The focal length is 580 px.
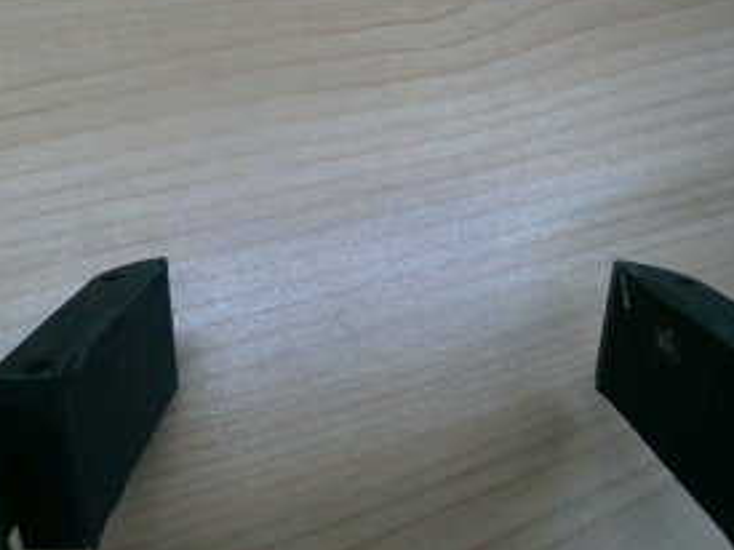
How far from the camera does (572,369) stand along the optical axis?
11.6 cm

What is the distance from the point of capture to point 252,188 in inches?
4.81

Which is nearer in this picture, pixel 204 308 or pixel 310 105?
pixel 204 308

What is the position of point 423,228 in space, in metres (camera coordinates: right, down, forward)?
(0.012, -0.010, 0.125)

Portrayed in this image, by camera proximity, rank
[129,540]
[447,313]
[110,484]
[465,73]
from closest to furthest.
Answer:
[110,484], [129,540], [447,313], [465,73]

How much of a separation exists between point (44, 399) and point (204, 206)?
0.07 m

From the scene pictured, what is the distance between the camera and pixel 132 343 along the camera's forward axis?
0.242 ft

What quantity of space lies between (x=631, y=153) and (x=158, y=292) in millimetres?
117

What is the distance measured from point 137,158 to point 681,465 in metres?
0.11

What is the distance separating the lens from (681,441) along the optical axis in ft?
0.26

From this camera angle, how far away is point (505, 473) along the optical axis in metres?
0.10

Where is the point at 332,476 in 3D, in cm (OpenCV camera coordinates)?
(-0.6, 3.5, 10.0)

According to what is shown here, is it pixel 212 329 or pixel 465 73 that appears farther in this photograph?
pixel 465 73

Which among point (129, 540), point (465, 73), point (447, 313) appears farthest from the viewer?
point (465, 73)

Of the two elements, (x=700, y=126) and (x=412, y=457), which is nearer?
(x=412, y=457)

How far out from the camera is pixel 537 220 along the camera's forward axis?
0.13 meters

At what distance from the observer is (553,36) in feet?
0.52

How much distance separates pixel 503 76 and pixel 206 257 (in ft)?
0.29

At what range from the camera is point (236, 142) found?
12.6 cm

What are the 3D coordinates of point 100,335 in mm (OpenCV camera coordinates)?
(-32, 7, 67)

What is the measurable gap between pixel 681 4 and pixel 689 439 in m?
0.15

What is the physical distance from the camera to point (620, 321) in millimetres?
91

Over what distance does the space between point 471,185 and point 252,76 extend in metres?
0.06
